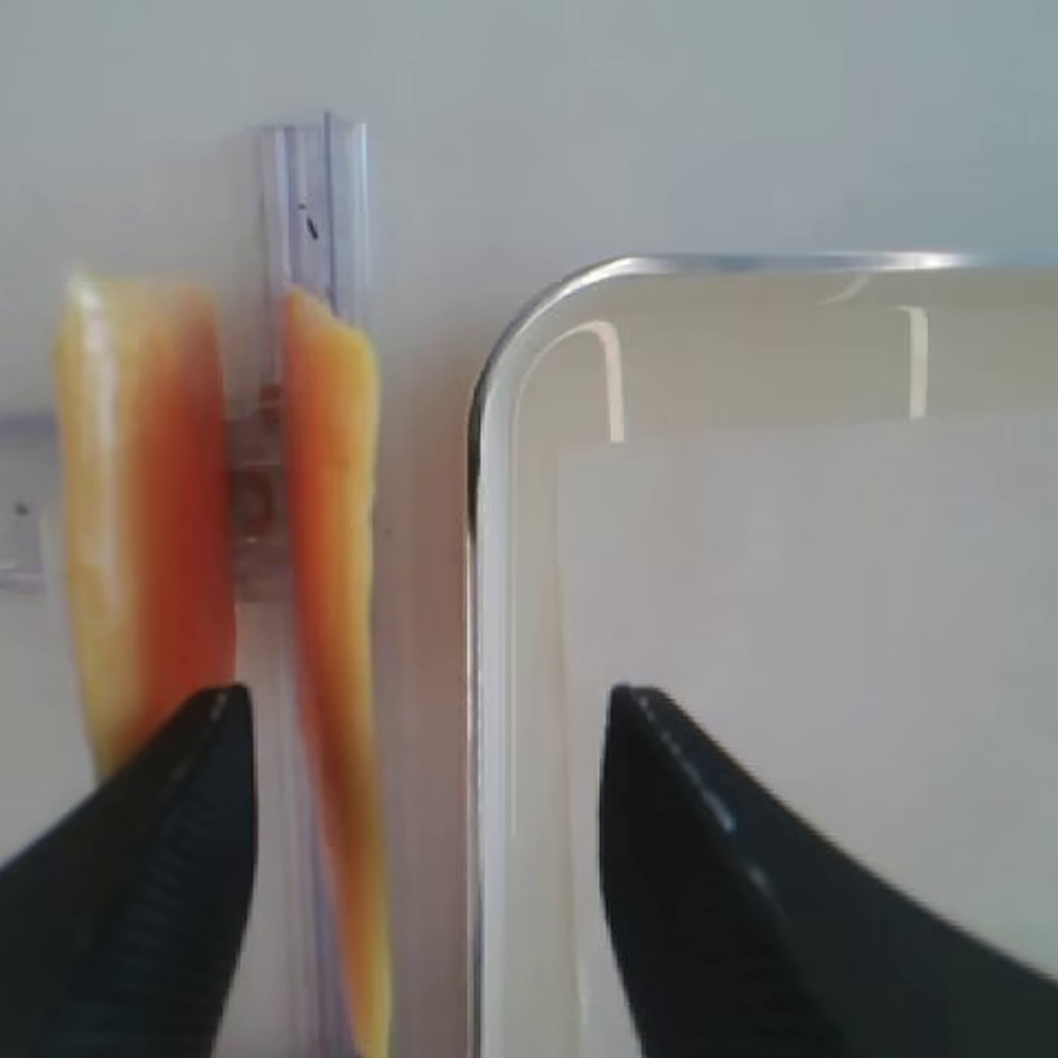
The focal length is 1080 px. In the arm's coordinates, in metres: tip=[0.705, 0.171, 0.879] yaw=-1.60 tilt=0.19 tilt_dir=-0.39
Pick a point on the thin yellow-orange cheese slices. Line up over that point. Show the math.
Thin yellow-orange cheese slices: at (333, 660)
Spot straight below the gripper: (391, 533)
Gap right in the picture ≈ -0.011 m
Gap up in the picture ≈ 0.009 m, ignoring height (the point only appears below the landing spot because of the viewpoint)
Picture right, in the arm's axes = (cos(yaw), sin(yaw)) = (cos(-1.60), sin(-1.60)) = (-0.029, -1.000)
Picture up, in the arm's axes = (-sin(yaw), cos(yaw)) = (1.000, -0.029)
Move = gap right × picture right + gap up × picture up = -0.011 × (-0.029, -1.000) + 0.009 × (1.000, -0.029) = (0.009, 0.011) m
Goal = tip + move = (0.705, 0.171) + (0.009, 0.011) = (0.714, 0.182) m
Length of the move = √(0.009² + 0.011²) = 0.014 m
Lined up to begin with (within 0.02 m)? 0.014 < 0.02, so yes
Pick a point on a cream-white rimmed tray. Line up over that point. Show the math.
Cream-white rimmed tray: at (477, 660)
Spot straight below the gripper: (391, 533)
Gap right in the picture ≈ 0.017 m
Gap up in the picture ≈ -0.026 m
Picture right, in the arm's axes = (cos(yaw), sin(yaw)) = (cos(-1.60), sin(-1.60)) = (-0.029, -1.000)
Picture up, in the arm's axes = (-sin(yaw), cos(yaw)) = (1.000, -0.029)
Move = gap right × picture right + gap up × picture up = 0.017 × (-0.029, -1.000) + (-0.026) × (1.000, -0.029) = (-0.026, -0.016) m
Goal = tip + move = (0.705, 0.171) + (-0.026, -0.016) = (0.679, 0.155) m
Length of the move = √((-0.026)² + (-0.016)²) = 0.031 m
Lined up to begin with (within 0.02 m)? 0.031 ≥ 0.02, so no
